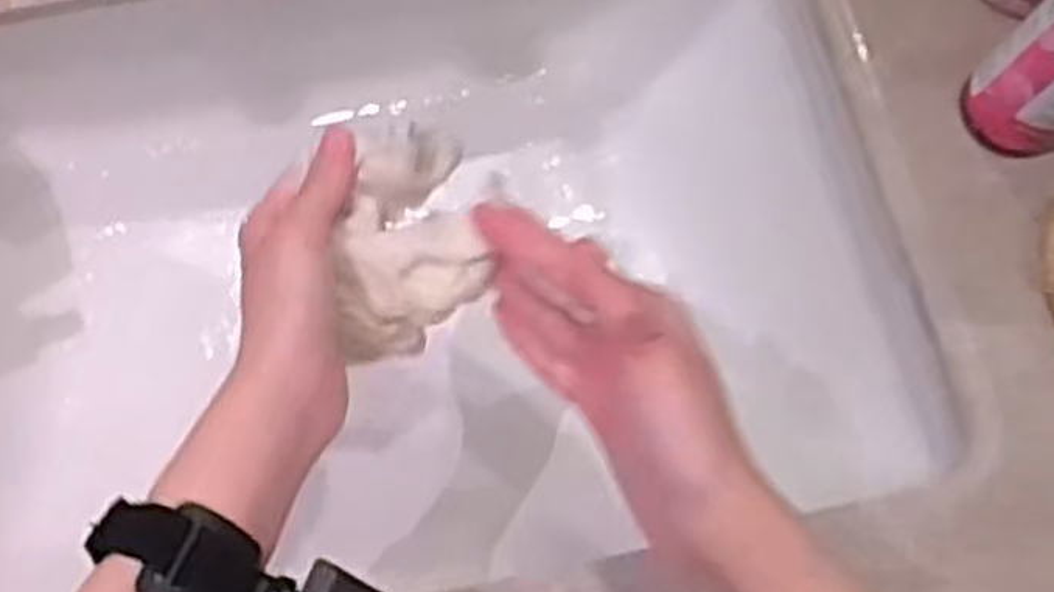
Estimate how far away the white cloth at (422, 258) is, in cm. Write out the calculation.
Opposite edges: (396, 128), (408, 357)
Actual span: about 9.2 cm
Apparent span = sqrt((408 - 396)^2 + (357 - 128)^2) = 229 px
Focal length: about 1240 px
Depth = focal length * actual span / apparent span = 1240 * 9.2 / 229 = 49.8 cm
